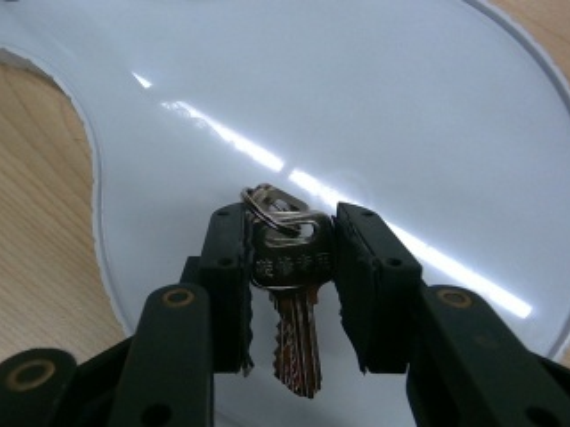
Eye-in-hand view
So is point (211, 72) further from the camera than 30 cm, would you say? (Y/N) N.
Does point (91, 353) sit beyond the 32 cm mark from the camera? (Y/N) N.
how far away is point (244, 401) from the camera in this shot Depth: 12.6 cm.
